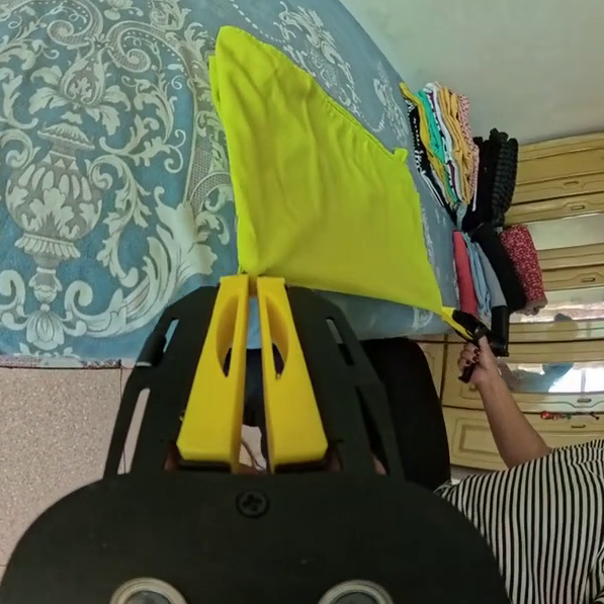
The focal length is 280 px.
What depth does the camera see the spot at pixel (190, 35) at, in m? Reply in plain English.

Around 0.304 m.

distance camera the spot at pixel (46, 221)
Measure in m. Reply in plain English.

Estimated at 0.180 m.

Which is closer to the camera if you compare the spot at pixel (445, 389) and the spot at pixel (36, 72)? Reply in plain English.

Should be the spot at pixel (36, 72).

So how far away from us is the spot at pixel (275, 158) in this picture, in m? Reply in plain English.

0.393 m, roughly.

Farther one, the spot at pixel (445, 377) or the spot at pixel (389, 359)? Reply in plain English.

The spot at pixel (445, 377) is deeper.

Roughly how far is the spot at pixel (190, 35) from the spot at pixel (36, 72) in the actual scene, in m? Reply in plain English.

About 0.262 m.

